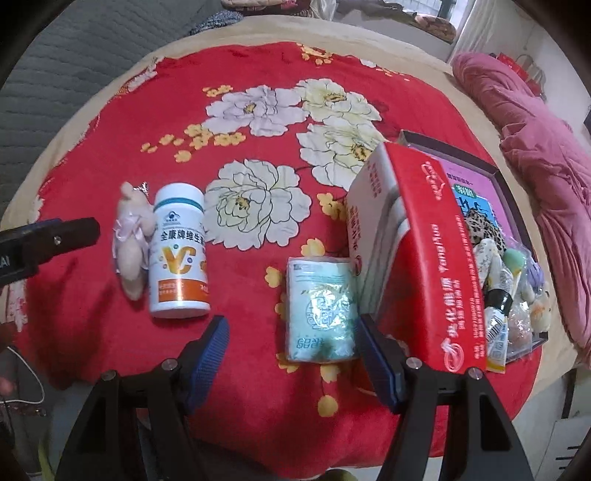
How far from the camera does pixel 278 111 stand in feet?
0.94

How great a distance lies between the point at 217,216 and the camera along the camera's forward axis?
8.02 inches

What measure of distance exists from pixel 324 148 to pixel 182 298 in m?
0.23

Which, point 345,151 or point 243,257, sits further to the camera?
point 345,151

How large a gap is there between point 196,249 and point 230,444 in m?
0.16

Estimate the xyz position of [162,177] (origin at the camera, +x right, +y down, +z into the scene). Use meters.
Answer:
(-0.152, -0.094, 0.220)

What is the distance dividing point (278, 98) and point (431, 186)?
293 mm

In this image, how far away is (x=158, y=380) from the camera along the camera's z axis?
63 mm

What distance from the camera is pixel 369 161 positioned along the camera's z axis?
0.526 feet

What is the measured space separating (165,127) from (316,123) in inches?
8.89

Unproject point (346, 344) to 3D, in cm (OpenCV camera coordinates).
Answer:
(3.7, 6.0, 14.6)

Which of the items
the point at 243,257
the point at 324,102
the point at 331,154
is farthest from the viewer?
the point at 324,102

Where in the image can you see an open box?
(495,174)

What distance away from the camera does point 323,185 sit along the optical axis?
8.86 inches

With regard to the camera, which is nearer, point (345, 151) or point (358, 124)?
point (345, 151)

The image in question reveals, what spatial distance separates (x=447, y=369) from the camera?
3.52 inches

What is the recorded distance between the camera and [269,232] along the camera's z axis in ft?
0.65

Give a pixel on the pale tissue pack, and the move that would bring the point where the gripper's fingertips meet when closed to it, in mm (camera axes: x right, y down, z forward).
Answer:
(321, 310), offset (18, 0, 24)

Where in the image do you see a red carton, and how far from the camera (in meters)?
[435,259], 0.113 meters

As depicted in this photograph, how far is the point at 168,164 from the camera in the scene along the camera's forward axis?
0.23 metres
